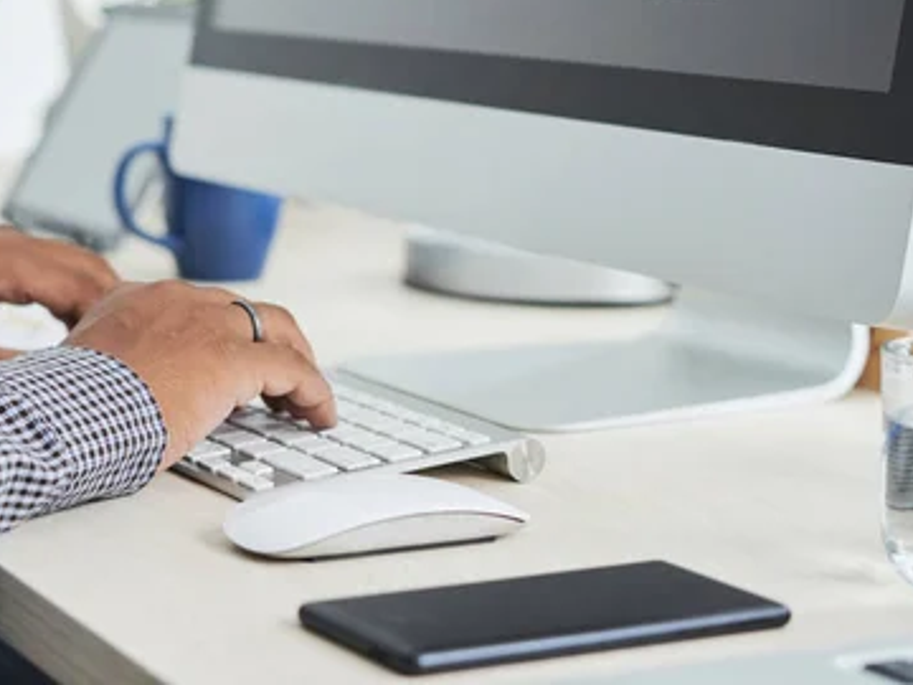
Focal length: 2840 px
The camera depth at the white keyboard at x=353, y=442 is 1.05 m.
The 3D distance between the white keyboard at x=353, y=442 and the black smartphone at x=538, y=617 comes to 0.20 m.
Looking at the monitor stand at x=640, y=371 and the black smartphone, the one further back is the monitor stand.
Relative to the camera, the white computer mouse sits at a depth of 0.93 m.
Taking its longest dimension, the black smartphone measures about 0.14 m.
The overall length of the monitor stand at x=640, y=371 works out to 0.22 m.
